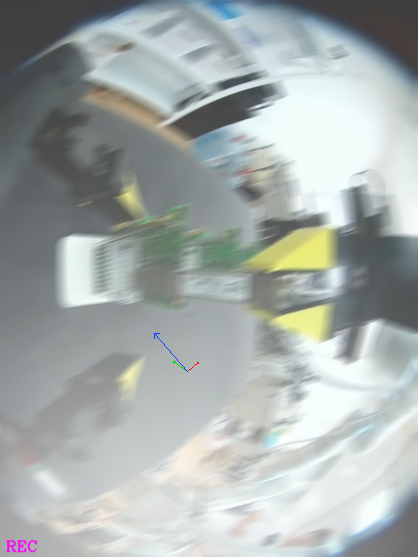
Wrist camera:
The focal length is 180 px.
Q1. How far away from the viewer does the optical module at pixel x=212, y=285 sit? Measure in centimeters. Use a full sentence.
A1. The depth of the optical module at pixel x=212, y=285 is 9.6 centimeters.

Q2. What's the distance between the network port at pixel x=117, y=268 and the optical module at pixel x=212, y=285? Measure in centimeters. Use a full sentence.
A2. As the crow flies, the network port at pixel x=117, y=268 to the optical module at pixel x=212, y=285 is 9.7 centimeters.

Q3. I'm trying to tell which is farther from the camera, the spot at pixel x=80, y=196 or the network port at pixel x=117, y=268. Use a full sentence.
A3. Looking at the spot at pixel x=80, y=196 and the network port at pixel x=117, y=268, the one further back is the network port at pixel x=117, y=268.

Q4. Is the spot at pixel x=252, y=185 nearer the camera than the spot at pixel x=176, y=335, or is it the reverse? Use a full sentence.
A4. Weighing the spot at pixel x=252, y=185 against the spot at pixel x=176, y=335 for camera distance, the nearer is the spot at pixel x=176, y=335.

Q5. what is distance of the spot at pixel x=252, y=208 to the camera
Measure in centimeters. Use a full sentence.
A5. The photo places the spot at pixel x=252, y=208 at a depth of 63.1 centimeters.

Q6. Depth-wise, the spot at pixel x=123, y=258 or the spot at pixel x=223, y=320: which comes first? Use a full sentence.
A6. The nearer to the camera, of the spot at pixel x=123, y=258 and the spot at pixel x=223, y=320, is the spot at pixel x=123, y=258.

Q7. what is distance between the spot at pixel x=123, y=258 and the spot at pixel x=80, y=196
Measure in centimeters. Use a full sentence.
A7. As the crow flies, the spot at pixel x=123, y=258 to the spot at pixel x=80, y=196 is 8.3 centimeters.

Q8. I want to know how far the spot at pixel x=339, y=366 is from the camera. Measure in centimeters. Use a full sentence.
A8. The distance between the lens and the spot at pixel x=339, y=366 is 219.7 centimeters.

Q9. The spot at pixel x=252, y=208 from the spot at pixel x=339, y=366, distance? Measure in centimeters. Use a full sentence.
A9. The segment joining the spot at pixel x=252, y=208 and the spot at pixel x=339, y=366 has a length of 302.0 centimeters.

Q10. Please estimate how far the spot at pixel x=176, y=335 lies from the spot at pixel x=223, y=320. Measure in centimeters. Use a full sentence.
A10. The spot at pixel x=223, y=320 lies at a distance from the spot at pixel x=176, y=335 of about 16.8 centimeters.

